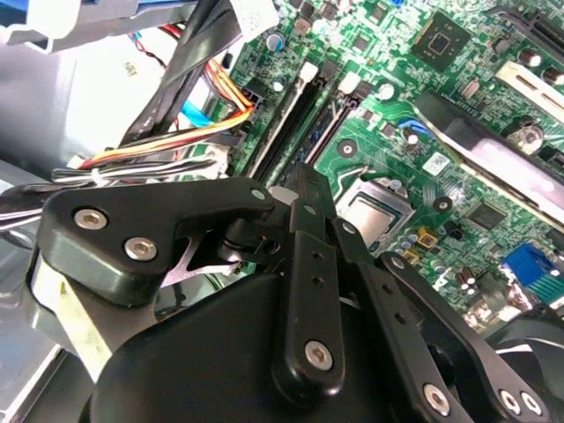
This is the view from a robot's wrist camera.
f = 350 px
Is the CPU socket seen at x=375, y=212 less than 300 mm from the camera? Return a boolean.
True
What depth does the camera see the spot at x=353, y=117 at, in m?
It's roughly 0.201 m from the lens.
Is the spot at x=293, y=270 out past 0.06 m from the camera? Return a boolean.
True
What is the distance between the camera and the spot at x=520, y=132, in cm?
About 19.3 cm from the camera.
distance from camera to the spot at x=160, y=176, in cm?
Maybe 17.7 cm.
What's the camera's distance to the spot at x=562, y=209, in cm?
Estimated at 14.3 cm.
